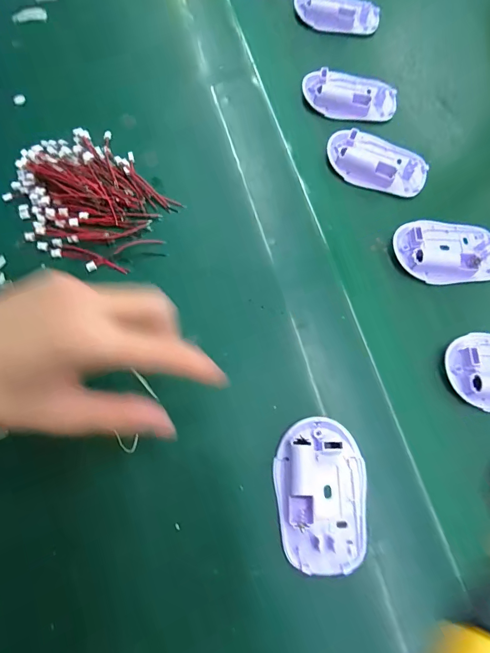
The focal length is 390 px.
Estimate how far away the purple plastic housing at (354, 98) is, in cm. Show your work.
Opposite edges: (301, 85), (396, 109)
True span ≈ 10.0 cm
Span in pixels = √((396 − 301)² + (109 − 85)²) = 98 px
Depth = focal length × true span / span in pixels = 390 × 10.0 / 98 = 39.8 cm
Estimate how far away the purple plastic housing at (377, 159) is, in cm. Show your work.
Opposite edges: (326, 147), (425, 182)
True span ≈ 10.1 cm
Span in pixels = √((425 − 326)² + (182 − 147)²) = 105 px
Depth = focal length × true span / span in pixels = 390 × 10.1 / 105 = 37.5 cm
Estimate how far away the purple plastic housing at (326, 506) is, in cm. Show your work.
Opposite edges: (316, 416), (327, 577)
True span ≈ 11.1 cm
Span in pixels = √((327 − 316)² + (577 − 416)²) = 161 px
Depth = focal length × true span / span in pixels = 390 × 11.1 / 161 = 26.9 cm
